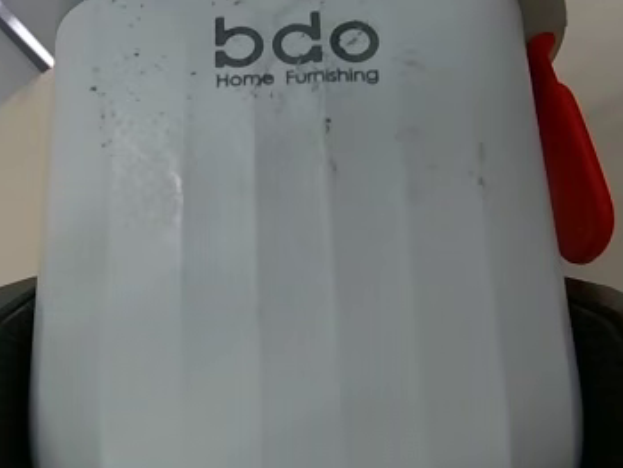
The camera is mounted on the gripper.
Q: Judge whether the soap case near (305,328) lies more than 4 cm away from the camera.
A: yes
Q: Let me know the depth of pixel (488,127). Roughly is fine.
A: 8 cm
Q: How much distance separates the camera from pixel (104,395)? Roughly is fine.
A: 7 cm
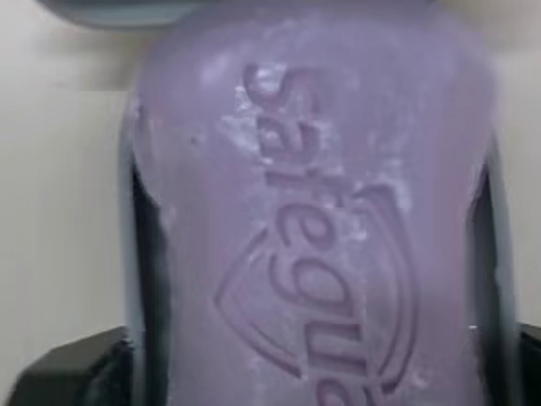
Q: Judge whether the purple soap near (321,332) lies more than 5.1 cm away from the camera.
A: yes
Q: Let me know the depth of pixel (441,177). Roughly is fine.
A: 8 cm
Q: How much distance separates the camera from pixel (434,133)? Roughly is fine.
A: 8 cm
